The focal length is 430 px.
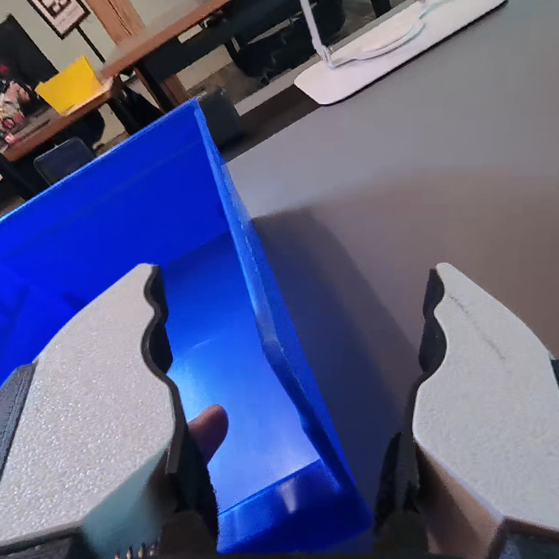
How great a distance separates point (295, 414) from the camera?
0.210m

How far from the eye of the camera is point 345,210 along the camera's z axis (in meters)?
0.317

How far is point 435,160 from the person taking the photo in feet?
1.007

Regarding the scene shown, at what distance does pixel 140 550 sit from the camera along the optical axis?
2.70 inches

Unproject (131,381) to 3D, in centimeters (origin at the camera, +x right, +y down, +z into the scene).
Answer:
(-2.8, 2.0, 8.3)

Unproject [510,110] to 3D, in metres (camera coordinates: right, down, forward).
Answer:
(0.168, -0.120, 0.308)

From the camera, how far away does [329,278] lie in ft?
0.892

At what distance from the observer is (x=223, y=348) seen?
27.2cm

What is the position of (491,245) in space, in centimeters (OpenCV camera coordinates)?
(11.5, -1.7, 22.7)

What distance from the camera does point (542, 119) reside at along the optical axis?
282 millimetres

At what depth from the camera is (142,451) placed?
0.069 meters

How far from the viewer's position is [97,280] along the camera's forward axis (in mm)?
381
